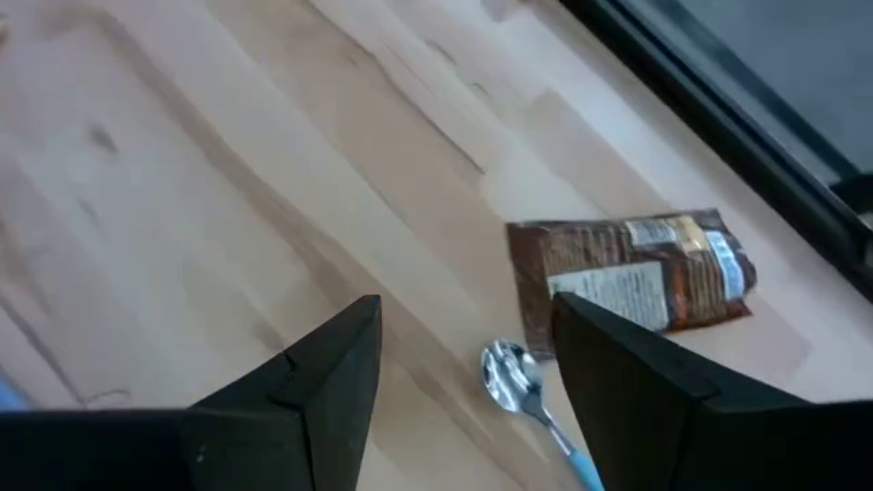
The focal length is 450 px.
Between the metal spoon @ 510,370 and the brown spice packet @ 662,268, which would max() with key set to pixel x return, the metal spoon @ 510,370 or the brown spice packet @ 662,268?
the brown spice packet

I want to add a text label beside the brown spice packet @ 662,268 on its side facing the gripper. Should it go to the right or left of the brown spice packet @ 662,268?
left

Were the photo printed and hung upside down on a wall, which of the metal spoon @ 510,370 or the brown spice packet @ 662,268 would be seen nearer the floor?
the brown spice packet

